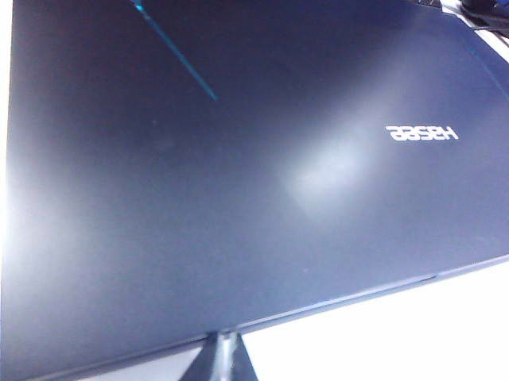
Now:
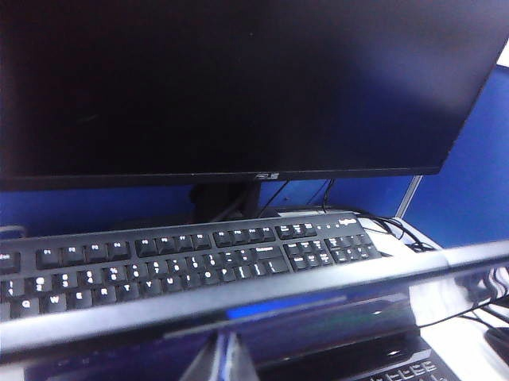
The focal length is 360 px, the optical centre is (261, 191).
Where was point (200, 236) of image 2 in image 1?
out of view
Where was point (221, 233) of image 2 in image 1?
out of view
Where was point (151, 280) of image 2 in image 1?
out of view
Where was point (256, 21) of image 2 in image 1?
out of view
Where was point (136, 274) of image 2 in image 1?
out of view
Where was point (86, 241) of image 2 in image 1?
out of view
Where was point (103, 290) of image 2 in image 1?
out of view
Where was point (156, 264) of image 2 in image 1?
out of view
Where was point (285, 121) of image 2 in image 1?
out of view
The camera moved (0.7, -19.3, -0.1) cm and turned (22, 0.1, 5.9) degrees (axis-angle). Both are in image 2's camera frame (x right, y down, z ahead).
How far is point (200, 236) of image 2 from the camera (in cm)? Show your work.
Match in image 1: out of view, so can't triangulate
Estimated depth ≈ 39.4 cm
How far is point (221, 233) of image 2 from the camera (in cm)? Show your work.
Match in image 1: out of view, so can't triangulate
Estimated depth ≈ 40.8 cm
